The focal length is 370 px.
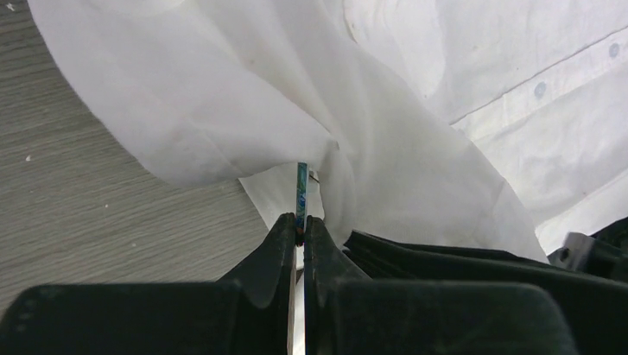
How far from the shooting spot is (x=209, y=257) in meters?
0.251

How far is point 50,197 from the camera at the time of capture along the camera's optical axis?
199 millimetres

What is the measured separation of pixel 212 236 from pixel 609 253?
0.206 meters

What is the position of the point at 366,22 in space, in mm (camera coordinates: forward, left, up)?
(228, -32, 95)

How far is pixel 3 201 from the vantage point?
191 mm

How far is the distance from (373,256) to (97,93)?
0.445 feet

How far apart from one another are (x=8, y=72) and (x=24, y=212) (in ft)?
0.244

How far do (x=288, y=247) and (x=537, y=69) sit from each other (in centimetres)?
29.6

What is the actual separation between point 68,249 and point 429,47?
262 millimetres

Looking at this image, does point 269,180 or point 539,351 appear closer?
point 539,351

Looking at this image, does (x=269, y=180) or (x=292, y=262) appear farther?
(x=269, y=180)

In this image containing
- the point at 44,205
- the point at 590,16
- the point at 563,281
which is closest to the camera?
the point at 563,281

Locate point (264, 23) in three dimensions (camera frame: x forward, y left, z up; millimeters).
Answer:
(192, 26, 80)

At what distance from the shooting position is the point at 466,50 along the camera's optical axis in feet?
0.891

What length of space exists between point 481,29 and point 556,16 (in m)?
0.076

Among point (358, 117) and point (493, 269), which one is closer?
point (493, 269)

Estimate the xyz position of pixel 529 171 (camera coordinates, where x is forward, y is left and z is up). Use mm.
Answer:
(343, -196, 6)

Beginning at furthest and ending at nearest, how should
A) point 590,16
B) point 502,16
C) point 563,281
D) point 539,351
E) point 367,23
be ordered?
1. point 590,16
2. point 502,16
3. point 367,23
4. point 563,281
5. point 539,351

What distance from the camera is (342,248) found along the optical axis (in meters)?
0.152

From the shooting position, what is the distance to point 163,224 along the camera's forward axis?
230mm

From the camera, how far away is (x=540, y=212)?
13.96 inches

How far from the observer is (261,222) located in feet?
0.844

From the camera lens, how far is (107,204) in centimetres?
21.3
